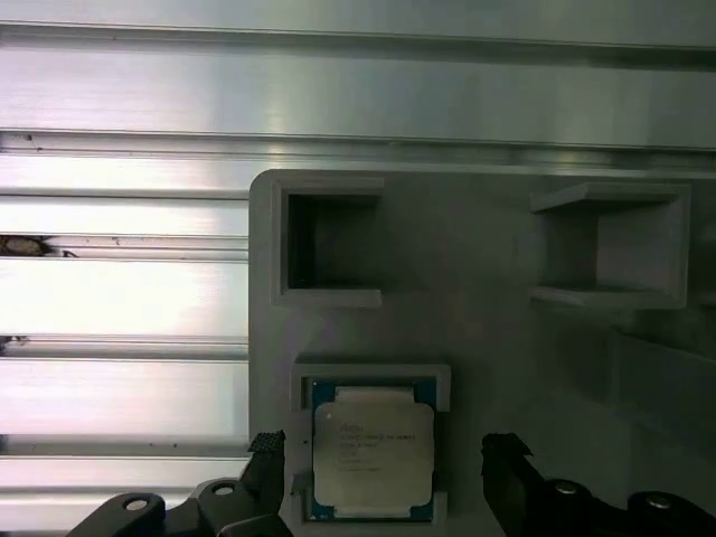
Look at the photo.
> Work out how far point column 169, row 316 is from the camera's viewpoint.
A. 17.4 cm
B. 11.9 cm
A. 17.4 cm
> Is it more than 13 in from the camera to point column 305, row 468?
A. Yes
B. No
B. No
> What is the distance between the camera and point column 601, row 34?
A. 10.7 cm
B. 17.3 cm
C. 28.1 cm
B. 17.3 cm
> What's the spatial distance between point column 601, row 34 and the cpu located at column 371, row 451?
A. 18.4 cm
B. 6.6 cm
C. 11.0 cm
A. 18.4 cm
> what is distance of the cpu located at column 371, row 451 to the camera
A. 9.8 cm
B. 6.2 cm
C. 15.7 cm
C. 15.7 cm
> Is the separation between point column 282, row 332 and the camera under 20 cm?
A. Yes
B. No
A. Yes
